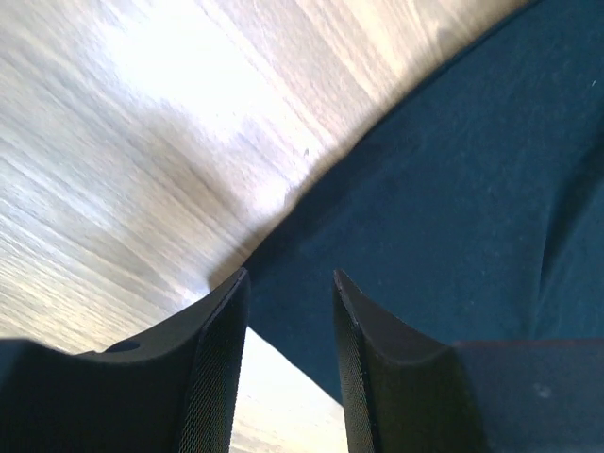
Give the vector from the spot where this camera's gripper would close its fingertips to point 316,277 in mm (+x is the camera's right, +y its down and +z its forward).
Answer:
(14, 11, 82)

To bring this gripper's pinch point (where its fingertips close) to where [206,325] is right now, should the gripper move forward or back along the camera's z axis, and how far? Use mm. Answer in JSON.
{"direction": "back", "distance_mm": 59}

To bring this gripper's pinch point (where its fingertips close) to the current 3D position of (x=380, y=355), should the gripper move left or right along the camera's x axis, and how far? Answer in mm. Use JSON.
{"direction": "right", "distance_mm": 20}

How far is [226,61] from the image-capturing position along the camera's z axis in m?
0.181

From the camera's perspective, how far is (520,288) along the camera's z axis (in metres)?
0.294

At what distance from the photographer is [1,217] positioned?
166mm

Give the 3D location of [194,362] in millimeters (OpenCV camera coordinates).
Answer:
(-22, 27, 75)

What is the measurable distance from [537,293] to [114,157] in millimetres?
319

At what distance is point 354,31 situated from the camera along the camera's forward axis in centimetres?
19.7

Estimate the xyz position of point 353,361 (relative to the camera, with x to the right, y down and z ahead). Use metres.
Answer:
(0.011, 0.030, 0.085)

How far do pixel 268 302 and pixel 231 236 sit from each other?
49 millimetres

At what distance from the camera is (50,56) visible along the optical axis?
6.17 inches

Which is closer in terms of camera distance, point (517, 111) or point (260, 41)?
point (260, 41)

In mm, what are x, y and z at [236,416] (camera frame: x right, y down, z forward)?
(-45, 122, 240)

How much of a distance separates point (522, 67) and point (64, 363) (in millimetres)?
285

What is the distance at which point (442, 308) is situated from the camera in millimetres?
274

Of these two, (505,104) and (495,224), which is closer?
(505,104)

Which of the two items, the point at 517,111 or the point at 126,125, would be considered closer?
the point at 126,125

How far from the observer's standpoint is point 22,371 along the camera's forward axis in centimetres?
3.5

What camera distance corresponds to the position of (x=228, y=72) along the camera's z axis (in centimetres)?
18.2

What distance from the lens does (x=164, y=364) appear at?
6.0cm

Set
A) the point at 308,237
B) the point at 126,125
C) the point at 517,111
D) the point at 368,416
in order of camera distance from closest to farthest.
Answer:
the point at 368,416, the point at 126,125, the point at 308,237, the point at 517,111

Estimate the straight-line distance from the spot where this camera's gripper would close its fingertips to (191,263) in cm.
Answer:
7.6

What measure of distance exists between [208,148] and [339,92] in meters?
0.078

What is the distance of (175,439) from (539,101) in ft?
0.940

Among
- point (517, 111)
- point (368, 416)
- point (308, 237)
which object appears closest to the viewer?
point (368, 416)

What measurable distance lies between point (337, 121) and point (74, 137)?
0.132m
